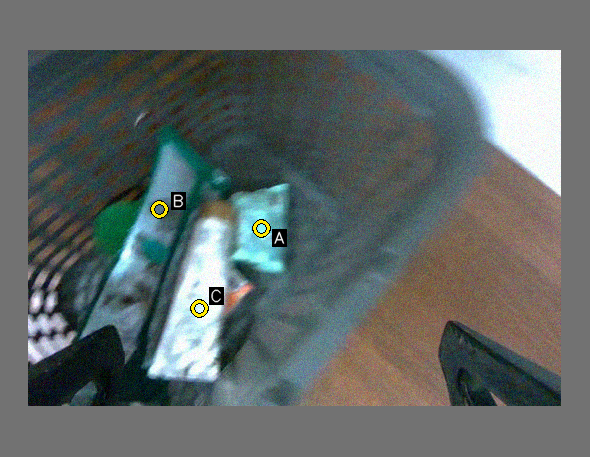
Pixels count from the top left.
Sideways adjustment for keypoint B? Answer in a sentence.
To line the gripper up with keypoint B, it needs to move 5 inches to the left.
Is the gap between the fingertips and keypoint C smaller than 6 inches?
No
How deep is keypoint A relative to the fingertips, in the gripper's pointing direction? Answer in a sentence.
The remaining forward travel before the fingers are even with keypoint A is 12 inches.
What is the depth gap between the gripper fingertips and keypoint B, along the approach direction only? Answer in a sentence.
The axial distance from the jaws to keypoint B is 10 inches.
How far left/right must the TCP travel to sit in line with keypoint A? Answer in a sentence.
The lateral move that lines the hand up with keypoint A is 1 inch to the left.
